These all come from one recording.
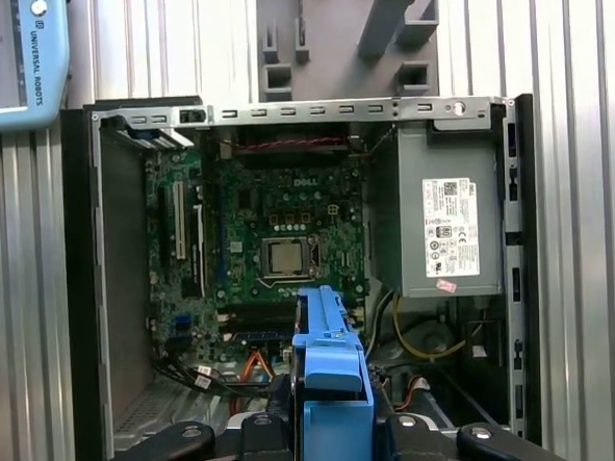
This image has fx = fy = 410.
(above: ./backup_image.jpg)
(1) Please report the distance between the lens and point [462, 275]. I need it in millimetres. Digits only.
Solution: 327
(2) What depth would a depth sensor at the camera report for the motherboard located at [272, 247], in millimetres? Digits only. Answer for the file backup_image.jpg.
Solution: 460
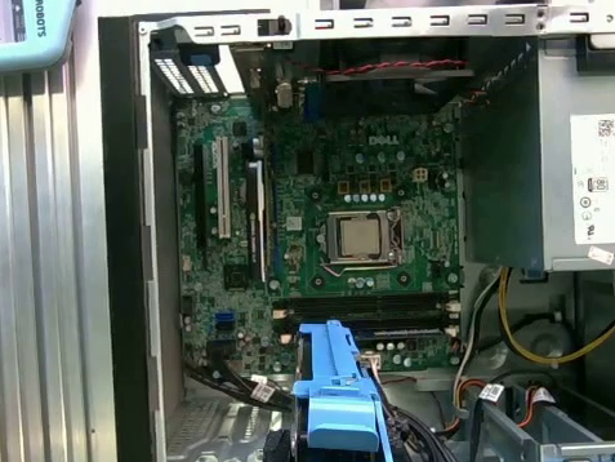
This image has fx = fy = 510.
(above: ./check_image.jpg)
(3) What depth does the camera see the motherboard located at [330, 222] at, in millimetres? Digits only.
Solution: 441
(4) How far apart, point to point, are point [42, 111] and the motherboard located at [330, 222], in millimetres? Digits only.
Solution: 279
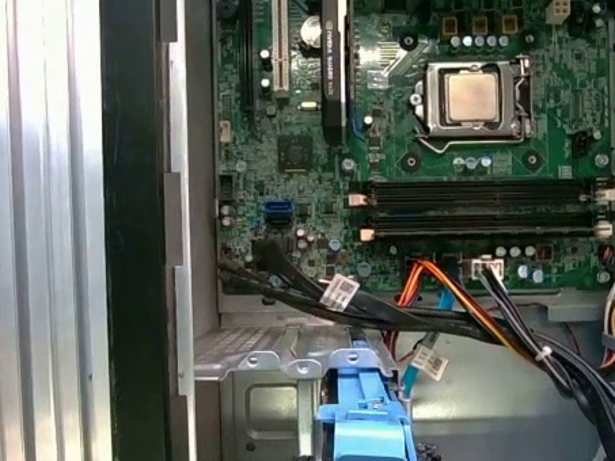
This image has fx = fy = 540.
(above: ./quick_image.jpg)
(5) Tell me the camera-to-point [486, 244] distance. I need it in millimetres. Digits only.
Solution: 321
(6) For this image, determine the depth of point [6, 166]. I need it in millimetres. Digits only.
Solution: 361
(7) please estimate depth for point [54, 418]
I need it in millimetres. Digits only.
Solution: 350
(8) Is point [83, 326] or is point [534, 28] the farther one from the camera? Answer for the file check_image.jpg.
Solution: point [83, 326]
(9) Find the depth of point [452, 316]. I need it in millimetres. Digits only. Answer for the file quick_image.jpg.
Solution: 281
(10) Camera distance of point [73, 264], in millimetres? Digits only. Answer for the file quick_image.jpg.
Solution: 355
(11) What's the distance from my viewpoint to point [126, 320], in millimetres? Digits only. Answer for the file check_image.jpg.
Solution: 287
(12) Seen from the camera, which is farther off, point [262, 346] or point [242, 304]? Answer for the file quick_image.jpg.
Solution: point [242, 304]
